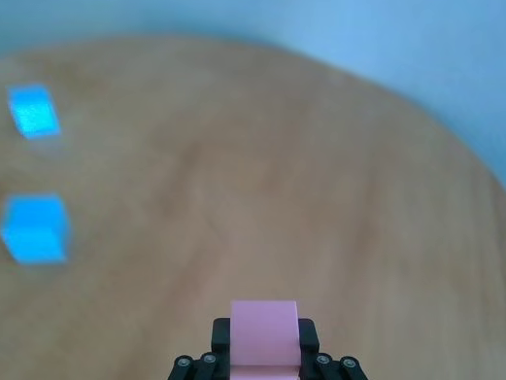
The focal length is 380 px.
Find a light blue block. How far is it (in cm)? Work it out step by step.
Pixel: (34, 225)
Edge pixels: (34, 194), (34, 262)
Apparent size = 262 - 194 = 68 px
Actual size: about 4.5 cm
Depth = focal length * actual size / apparent size = 380 * 4.5 / 68 = 25.1 cm
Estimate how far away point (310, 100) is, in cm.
43.7
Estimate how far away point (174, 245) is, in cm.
27.5
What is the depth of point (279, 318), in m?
0.166
